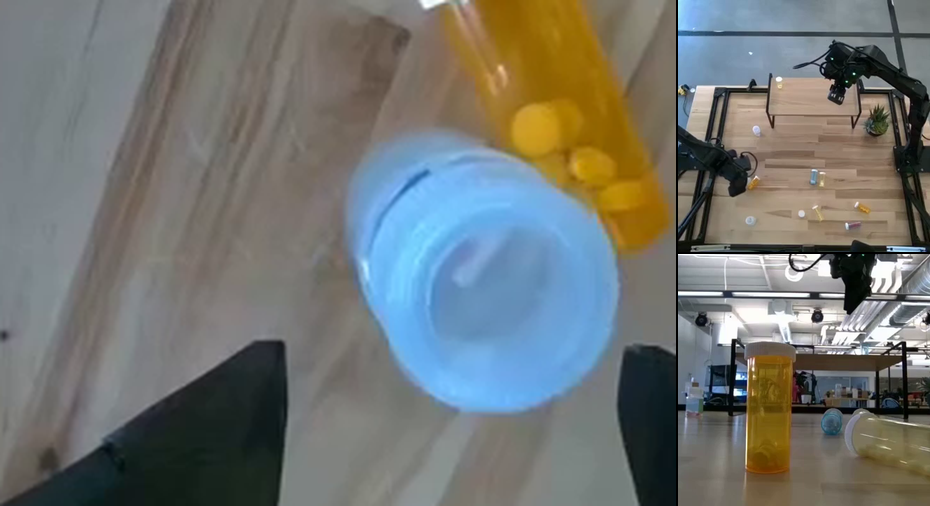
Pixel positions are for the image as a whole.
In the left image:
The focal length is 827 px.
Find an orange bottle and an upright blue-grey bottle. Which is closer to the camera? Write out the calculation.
Orange bottle: pixel (555, 80), depth ≈ 14.5 cm
Upright blue-grey bottle: pixel (484, 273), depth ≈ 11.0 cm
Comparison: 11.0 < 14.5
Closer to the camera: upright blue-grey bottle
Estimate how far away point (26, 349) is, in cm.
16.1
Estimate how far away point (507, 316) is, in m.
0.110
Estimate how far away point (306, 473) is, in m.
0.174
